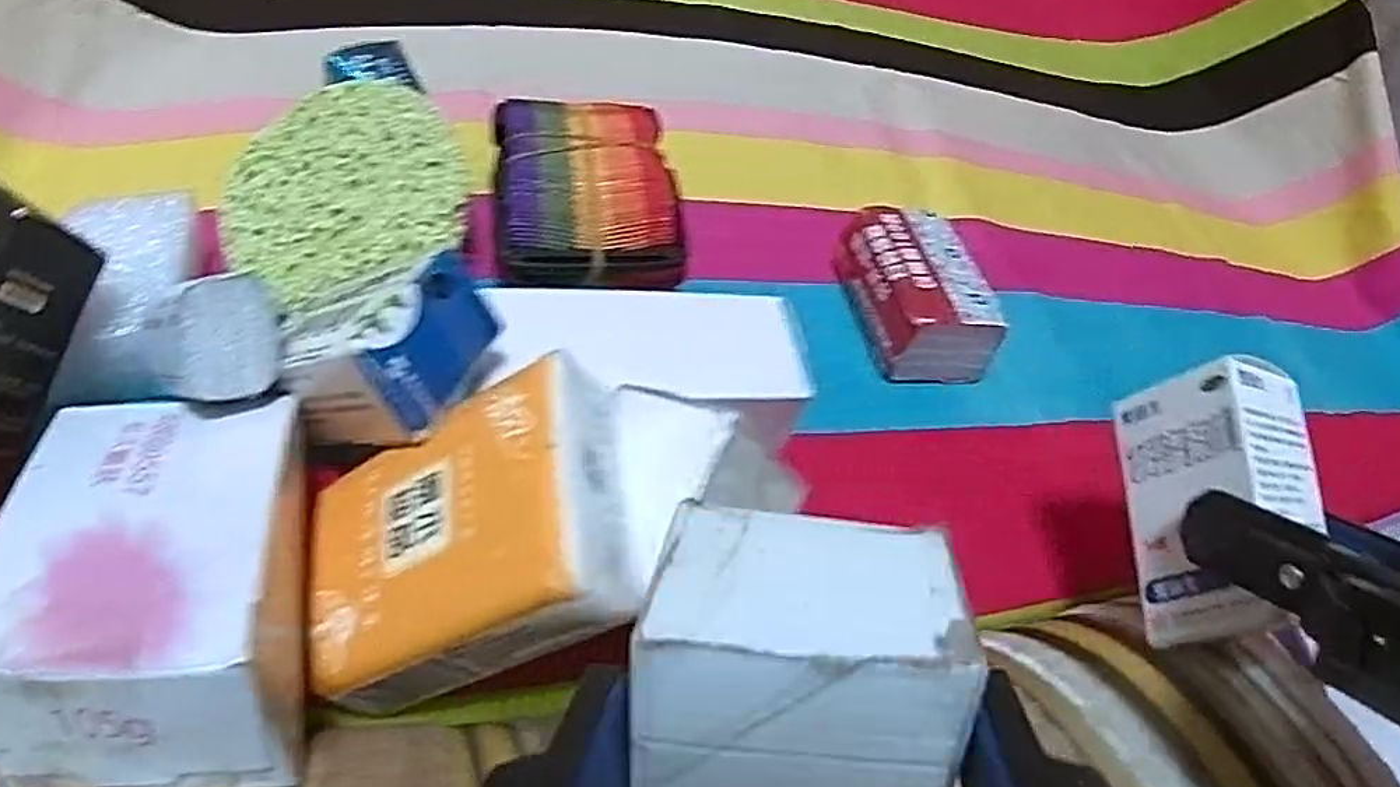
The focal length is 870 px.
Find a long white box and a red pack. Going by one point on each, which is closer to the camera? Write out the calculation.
Long white box: pixel (645, 338), depth ~ 20.7 cm
Red pack: pixel (918, 290), depth ~ 27.2 cm
Comparison: 20.7 < 27.2
Answer: long white box
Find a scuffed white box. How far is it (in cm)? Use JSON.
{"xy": [800, 684], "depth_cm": 10.3}
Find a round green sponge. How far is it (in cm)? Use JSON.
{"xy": [346, 199], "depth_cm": 21.7}
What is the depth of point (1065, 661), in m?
0.202
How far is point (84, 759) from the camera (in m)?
0.107
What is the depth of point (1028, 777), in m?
0.088
